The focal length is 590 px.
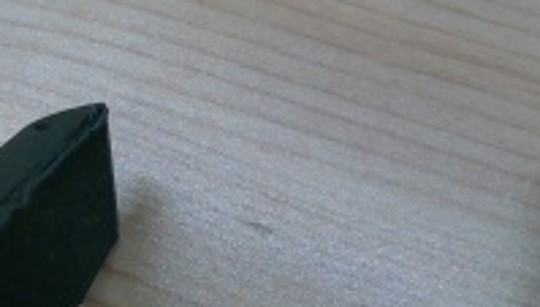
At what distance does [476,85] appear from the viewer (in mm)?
111

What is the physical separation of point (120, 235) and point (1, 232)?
0.141 feet

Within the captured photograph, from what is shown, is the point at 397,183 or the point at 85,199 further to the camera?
the point at 397,183

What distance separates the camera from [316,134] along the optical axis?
0.11 metres

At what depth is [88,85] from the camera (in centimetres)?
11.5

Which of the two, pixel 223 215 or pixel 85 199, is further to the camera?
pixel 223 215

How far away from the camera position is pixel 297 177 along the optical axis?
106mm

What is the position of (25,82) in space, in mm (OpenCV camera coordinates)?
(-47, -14, 116)

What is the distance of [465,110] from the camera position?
0.358 ft

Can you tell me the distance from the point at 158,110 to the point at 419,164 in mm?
49

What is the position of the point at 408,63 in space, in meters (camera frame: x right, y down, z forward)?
(0.027, -0.018, 0.113)

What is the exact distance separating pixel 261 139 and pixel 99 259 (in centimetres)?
3.5

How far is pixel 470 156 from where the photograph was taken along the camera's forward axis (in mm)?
106

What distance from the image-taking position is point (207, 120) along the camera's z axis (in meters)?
0.11

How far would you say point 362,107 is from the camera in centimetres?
11.0

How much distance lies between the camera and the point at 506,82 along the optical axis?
0.363ft

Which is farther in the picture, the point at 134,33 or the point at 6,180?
the point at 134,33

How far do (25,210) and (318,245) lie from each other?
0.166 ft

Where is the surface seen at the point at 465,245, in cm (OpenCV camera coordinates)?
(3.3, 1.6, 10.0)

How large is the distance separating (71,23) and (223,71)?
0.03 metres

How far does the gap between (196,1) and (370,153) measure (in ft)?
0.16
